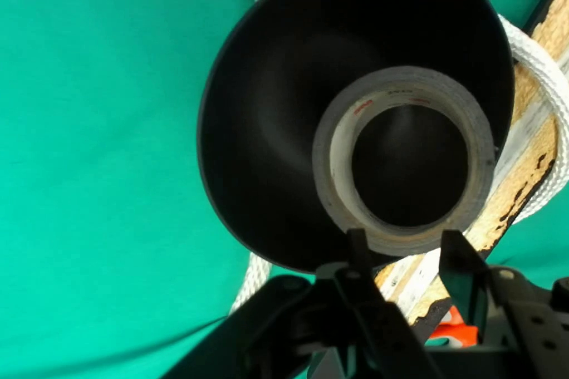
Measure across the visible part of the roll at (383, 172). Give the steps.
Real span ≈ 8.9 cm
Opposite edges: (326, 210), (481, 108)
Span in the image = √((481 - 326)² + (210 - 108)²) = 186 px
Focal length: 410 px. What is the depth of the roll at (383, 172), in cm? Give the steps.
Distance = focal length × real span / span in the image = 410 × 8.9 / 186 = 19.6 cm
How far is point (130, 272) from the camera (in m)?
0.314
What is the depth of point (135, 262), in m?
0.311
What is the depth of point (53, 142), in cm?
27.0
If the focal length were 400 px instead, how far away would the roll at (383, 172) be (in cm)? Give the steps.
Distance = focal length × real span / span in the image = 400 × 8.9 / 186 = 19.1 cm
